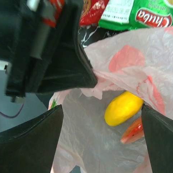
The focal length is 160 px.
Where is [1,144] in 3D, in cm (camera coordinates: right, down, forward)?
(-3.2, 2.3, 6.4)

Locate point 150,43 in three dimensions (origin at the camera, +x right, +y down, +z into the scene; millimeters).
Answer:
(112, -75, 261)

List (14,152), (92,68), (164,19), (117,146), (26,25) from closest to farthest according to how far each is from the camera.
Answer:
1. (14,152)
2. (26,25)
3. (92,68)
4. (164,19)
5. (117,146)

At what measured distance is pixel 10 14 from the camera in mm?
106

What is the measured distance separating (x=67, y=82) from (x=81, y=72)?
0.066ft

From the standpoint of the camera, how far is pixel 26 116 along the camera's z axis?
2.027 feet

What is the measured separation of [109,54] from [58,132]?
0.204 meters

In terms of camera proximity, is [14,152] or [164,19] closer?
[14,152]

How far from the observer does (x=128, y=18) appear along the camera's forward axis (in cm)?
32.3

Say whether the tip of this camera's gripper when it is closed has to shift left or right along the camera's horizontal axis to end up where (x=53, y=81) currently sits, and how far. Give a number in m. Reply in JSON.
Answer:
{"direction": "left", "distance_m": 0.049}

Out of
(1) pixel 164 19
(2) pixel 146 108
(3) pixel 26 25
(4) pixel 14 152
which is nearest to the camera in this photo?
(4) pixel 14 152

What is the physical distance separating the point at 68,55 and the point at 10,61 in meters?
0.049

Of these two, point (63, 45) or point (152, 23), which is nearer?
point (63, 45)

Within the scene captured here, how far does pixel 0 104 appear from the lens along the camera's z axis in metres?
0.705

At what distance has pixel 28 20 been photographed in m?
0.095

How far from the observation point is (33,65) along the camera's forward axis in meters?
0.134

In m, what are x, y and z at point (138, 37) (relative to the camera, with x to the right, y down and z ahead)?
(0.095, -0.089, 0.277)

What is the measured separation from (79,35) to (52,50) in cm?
41.2

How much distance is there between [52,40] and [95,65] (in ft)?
0.631

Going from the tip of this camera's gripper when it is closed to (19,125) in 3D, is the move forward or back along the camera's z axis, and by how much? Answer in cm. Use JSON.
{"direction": "back", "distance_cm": 5.0}

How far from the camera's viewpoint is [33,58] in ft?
0.421

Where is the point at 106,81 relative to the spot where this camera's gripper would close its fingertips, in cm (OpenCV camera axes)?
(1.1, -2.7, 4.8)

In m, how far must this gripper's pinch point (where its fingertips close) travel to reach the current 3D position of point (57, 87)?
0.056

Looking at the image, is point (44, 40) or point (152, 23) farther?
point (152, 23)

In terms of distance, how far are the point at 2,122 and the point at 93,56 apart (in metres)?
0.564

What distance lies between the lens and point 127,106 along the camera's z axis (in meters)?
0.279

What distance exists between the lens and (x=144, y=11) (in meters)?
0.295
